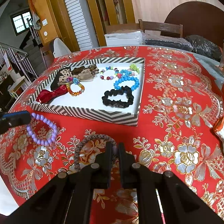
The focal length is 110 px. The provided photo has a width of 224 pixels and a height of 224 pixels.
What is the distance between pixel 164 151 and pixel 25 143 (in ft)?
1.061

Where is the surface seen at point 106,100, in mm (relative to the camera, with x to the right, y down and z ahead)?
(-12, -23, 218)

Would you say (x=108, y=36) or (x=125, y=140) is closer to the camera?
(x=125, y=140)

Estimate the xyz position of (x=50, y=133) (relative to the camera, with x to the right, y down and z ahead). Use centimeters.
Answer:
(-14.0, 4.6, 20.9)

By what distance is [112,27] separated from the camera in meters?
0.795

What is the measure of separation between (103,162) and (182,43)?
746 millimetres

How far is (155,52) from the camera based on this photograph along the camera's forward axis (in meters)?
0.407

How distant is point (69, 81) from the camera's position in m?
0.298

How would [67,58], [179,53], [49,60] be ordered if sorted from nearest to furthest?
[179,53], [67,58], [49,60]

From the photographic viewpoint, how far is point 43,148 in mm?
184

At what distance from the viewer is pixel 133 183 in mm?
64

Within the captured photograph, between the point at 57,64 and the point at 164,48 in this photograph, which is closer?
the point at 164,48

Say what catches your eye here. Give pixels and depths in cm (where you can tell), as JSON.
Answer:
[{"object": "purple bead bracelet", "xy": [43, 131]}, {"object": "red brocade tablecloth", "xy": [169, 131], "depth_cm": 16.4}, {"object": "grey braided bracelet", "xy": [90, 146]}]

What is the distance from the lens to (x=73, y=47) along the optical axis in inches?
42.55

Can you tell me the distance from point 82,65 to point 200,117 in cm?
40.8

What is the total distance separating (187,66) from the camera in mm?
302

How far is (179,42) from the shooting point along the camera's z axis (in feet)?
1.473

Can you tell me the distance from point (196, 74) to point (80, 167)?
0.423 m
